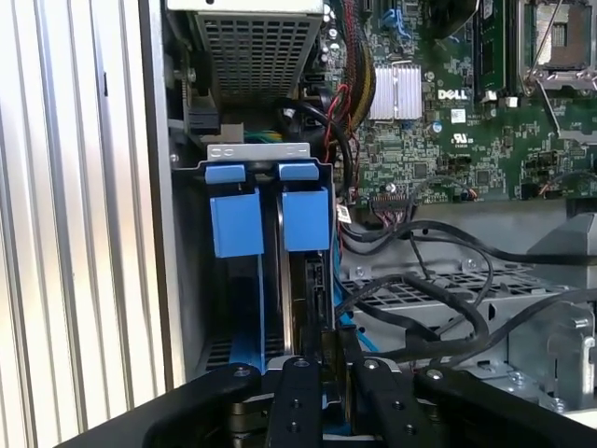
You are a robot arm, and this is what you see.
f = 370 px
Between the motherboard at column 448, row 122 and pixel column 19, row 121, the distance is 34.2 centimeters.
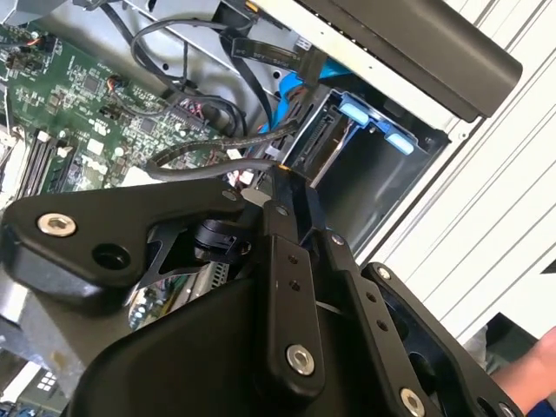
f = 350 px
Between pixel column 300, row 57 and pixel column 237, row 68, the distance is 8.9 centimeters.
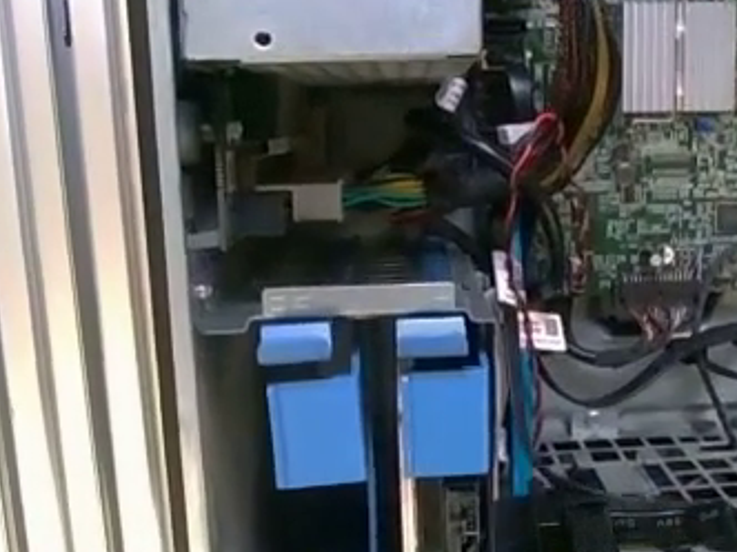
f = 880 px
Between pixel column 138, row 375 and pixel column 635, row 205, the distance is 20.8 centimeters.
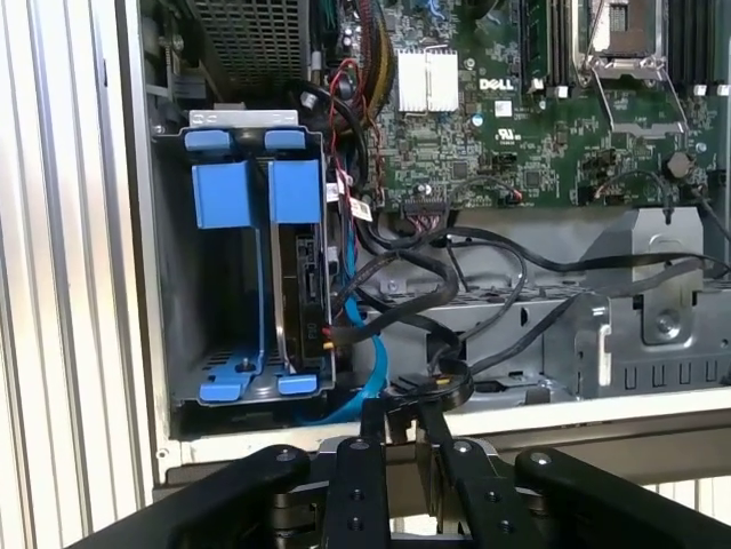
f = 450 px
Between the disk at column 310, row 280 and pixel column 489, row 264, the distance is 20.2 centimeters.
